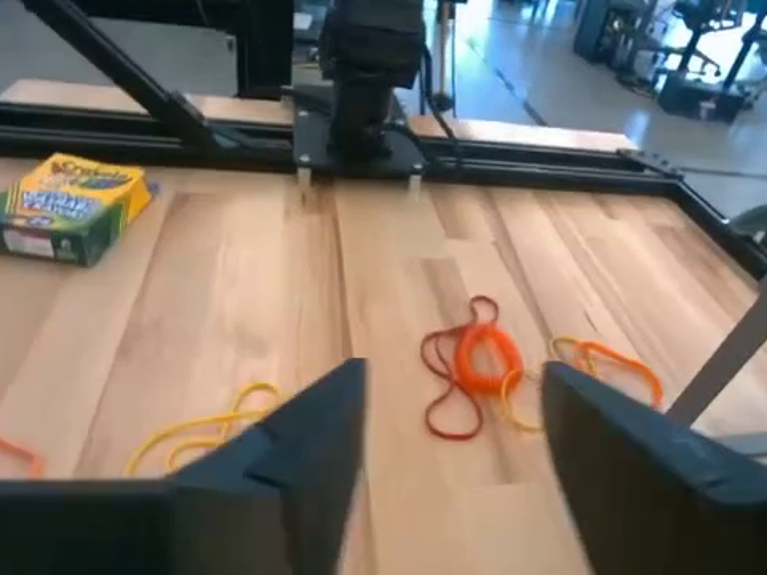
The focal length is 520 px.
Measure the sideways offset of the yellow-green crayon box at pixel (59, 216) from the jaws.
For the yellow-green crayon box: 25.8 cm left.
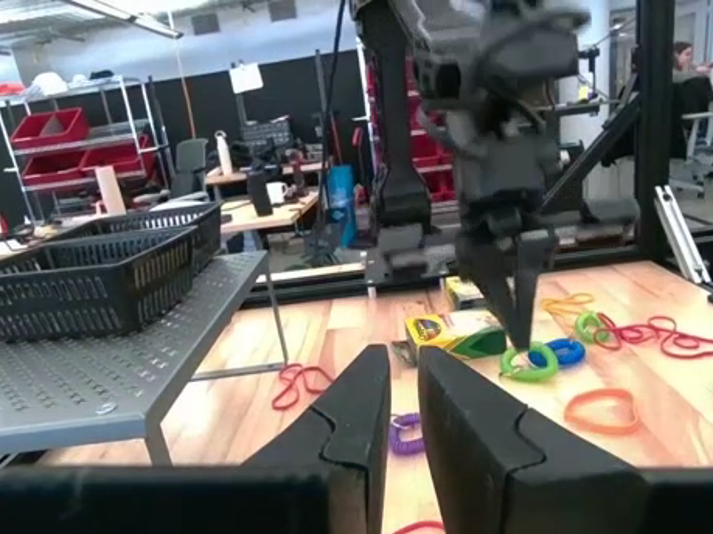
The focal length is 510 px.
Measure the sideways offset of the black basket at pixel (95, 286) from the jaws.
For the black basket at pixel (95, 286): 18.8 cm left.
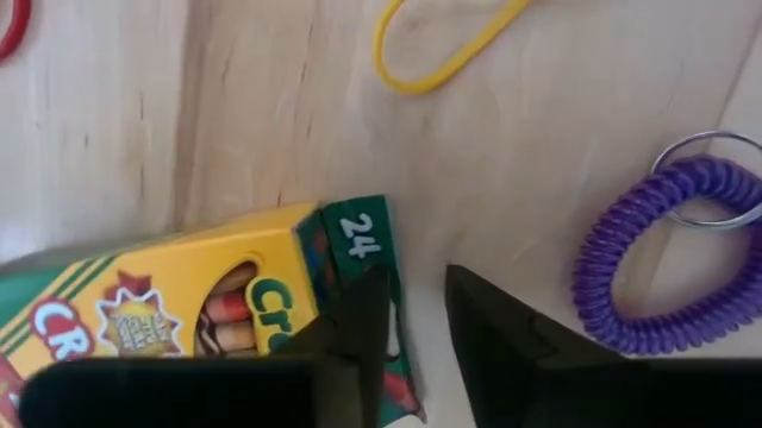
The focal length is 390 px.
Measure the sideways offset of the purple coil from the jaws.
For the purple coil: 7.0 cm right.
